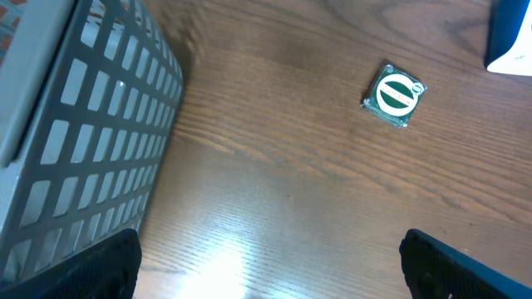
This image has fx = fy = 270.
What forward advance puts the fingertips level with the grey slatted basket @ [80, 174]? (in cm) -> About 8.9 centimetres.
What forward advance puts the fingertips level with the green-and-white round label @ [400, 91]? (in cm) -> 28.5 centimetres in the pointing direction.
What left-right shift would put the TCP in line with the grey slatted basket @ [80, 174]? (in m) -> From here, 0.130 metres to the left.
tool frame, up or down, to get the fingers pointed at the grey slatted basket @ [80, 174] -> Shift down.
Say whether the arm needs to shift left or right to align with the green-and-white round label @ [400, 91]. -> I'm going with right.
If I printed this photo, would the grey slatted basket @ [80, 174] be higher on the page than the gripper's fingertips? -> Yes.
